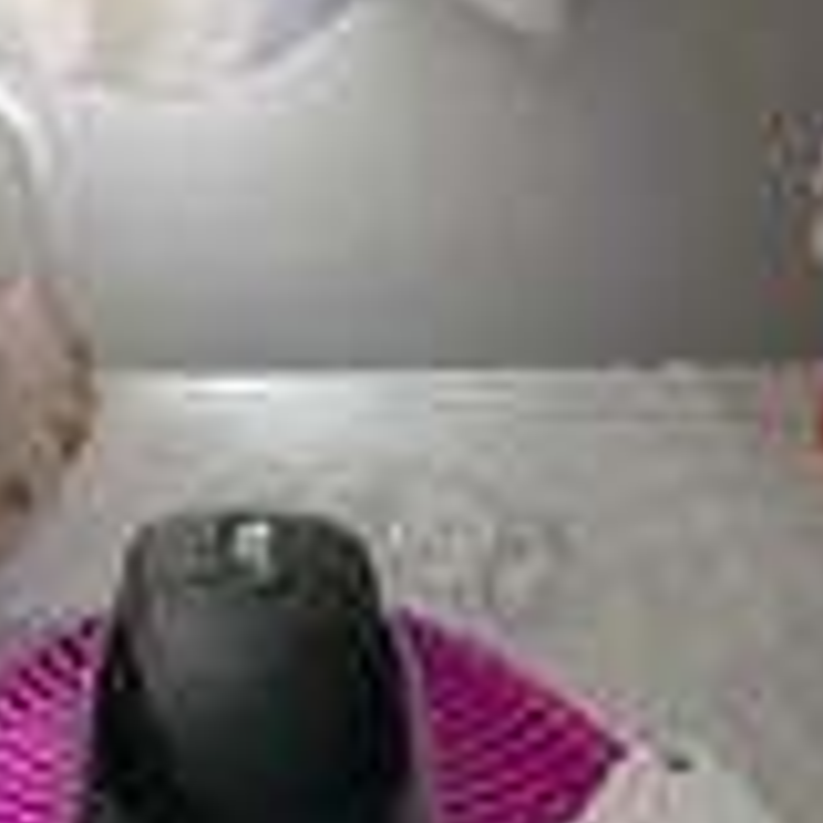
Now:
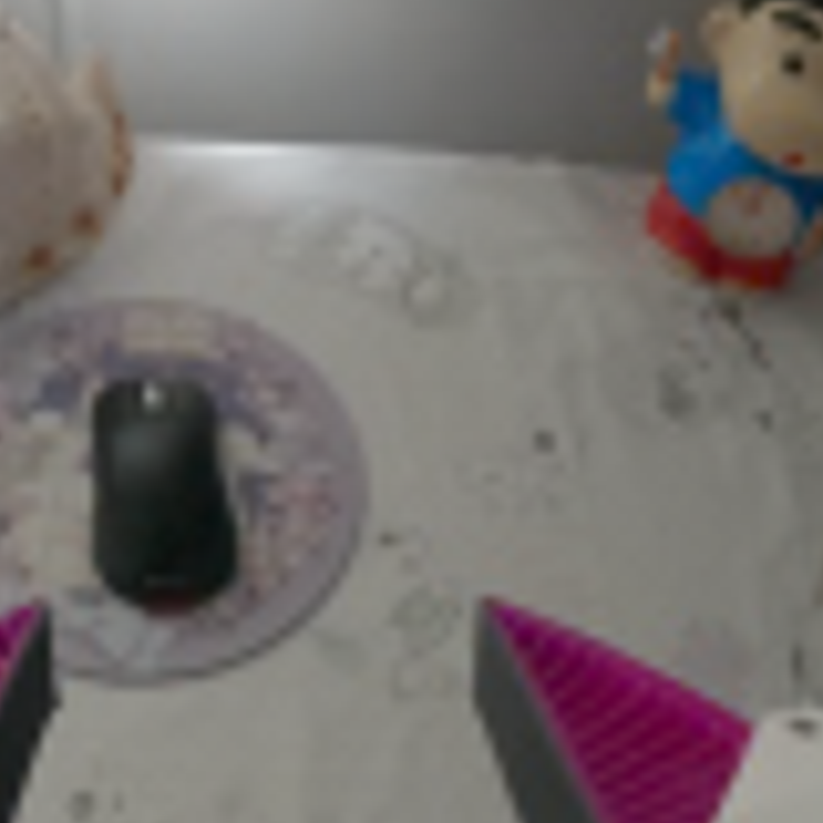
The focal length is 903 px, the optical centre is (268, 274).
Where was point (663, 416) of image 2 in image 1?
out of view
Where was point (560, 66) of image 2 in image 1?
[673, 241]
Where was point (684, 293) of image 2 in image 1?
out of view
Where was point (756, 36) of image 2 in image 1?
out of view
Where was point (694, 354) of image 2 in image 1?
out of view
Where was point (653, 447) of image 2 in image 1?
out of view
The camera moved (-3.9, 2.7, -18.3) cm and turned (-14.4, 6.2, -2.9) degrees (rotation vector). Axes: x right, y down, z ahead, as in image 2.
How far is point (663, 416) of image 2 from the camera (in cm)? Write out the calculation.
Match in image 1: out of view, so can't triangulate
Depth by eye: about 49.0 cm
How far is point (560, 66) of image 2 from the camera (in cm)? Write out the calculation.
Match in image 1: (673, 241)
Lens distortion: too large to triangulate
Depth by eye: about 85.5 cm
